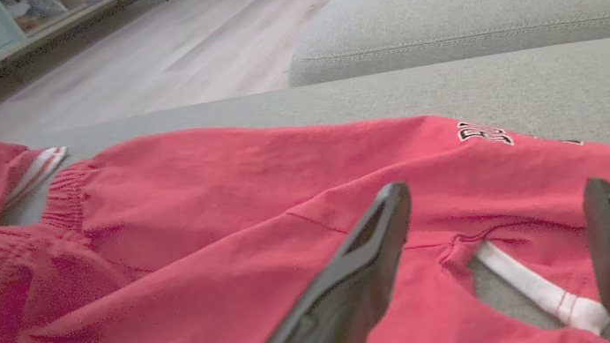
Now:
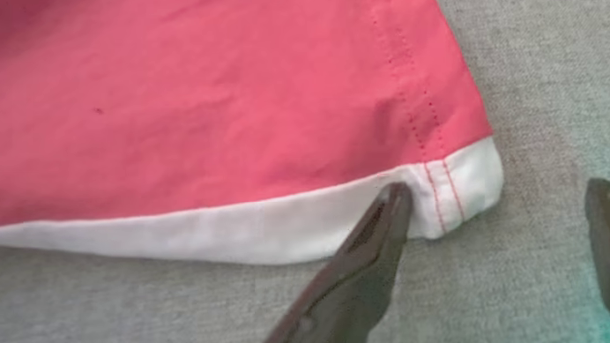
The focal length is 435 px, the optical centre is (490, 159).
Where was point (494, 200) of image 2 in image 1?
out of view
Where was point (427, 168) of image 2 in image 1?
out of view
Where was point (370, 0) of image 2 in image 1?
out of view
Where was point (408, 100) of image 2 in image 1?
out of view
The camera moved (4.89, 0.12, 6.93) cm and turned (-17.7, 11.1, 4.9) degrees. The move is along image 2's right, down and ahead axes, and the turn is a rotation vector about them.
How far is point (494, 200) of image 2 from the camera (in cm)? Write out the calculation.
In image 1: out of view, so can't triangulate
Estimated depth ≈ 10.6 cm
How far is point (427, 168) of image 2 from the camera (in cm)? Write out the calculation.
In image 1: out of view, so can't triangulate
Estimated depth ≈ 10.4 cm
